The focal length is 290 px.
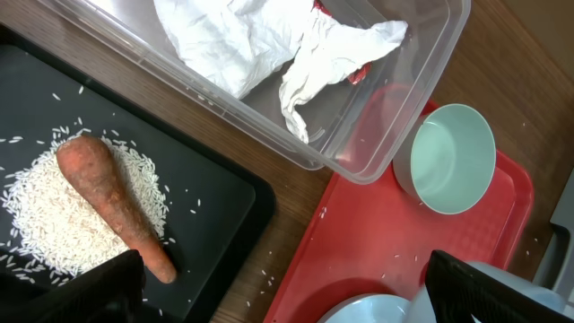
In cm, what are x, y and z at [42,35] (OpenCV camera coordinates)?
(-20.0, -10.4, 23.5)

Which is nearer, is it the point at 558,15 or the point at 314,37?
the point at 314,37

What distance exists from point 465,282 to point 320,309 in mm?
287

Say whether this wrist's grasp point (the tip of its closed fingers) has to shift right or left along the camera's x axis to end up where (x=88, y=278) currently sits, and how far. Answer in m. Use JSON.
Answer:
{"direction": "left", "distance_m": 0.049}

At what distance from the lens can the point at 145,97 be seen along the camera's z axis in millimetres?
260

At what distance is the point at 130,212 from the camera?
240 mm

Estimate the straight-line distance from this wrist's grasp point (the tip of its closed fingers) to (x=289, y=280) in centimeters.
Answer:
23.8

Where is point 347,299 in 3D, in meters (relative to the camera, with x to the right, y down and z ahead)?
(0.070, 0.159, 0.336)

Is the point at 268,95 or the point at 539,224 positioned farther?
the point at 539,224

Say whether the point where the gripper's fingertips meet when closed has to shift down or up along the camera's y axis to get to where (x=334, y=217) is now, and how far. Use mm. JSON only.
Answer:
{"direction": "down", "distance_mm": 28}

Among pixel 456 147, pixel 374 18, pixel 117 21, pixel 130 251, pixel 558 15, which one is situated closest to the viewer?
pixel 130 251

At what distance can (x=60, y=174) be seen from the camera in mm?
242

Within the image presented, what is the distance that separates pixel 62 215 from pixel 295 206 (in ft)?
0.69

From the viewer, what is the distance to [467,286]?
0.07 m

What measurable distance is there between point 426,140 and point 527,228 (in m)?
0.24

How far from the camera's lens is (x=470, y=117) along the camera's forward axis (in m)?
0.32

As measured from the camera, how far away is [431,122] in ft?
1.15

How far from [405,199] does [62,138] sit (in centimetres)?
35.6

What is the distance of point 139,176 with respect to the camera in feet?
0.85

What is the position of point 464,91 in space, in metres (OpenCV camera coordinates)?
(0.228, -0.092, 0.373)

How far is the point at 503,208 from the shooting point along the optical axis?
405 mm

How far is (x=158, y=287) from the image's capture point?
0.896 ft

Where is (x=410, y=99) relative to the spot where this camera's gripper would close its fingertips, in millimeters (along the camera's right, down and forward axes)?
(100, -85, 138)

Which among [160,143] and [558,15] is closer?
[160,143]

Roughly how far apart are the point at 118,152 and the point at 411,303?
35.5cm

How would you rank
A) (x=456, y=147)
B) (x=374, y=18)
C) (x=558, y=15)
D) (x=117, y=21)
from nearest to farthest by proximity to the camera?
(x=117, y=21) < (x=374, y=18) < (x=456, y=147) < (x=558, y=15)

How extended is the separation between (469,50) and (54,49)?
17.71 inches
